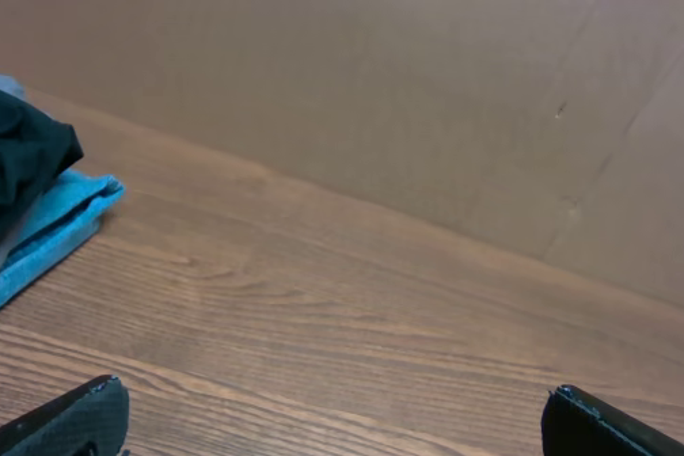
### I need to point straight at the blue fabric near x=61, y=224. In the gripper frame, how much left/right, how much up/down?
204 mm left, 56 mm down

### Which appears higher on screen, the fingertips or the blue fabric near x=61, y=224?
the blue fabric near x=61, y=224

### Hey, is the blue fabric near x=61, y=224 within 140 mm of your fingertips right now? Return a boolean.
false

